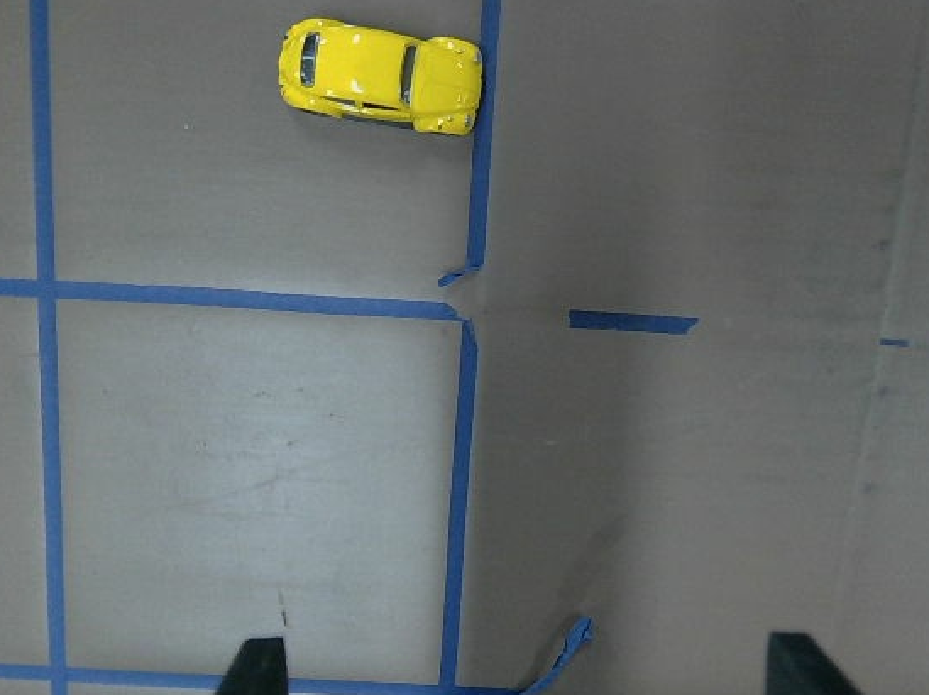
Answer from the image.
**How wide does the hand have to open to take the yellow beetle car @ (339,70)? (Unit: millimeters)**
~45 mm.

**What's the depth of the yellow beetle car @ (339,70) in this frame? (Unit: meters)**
~0.40 m.

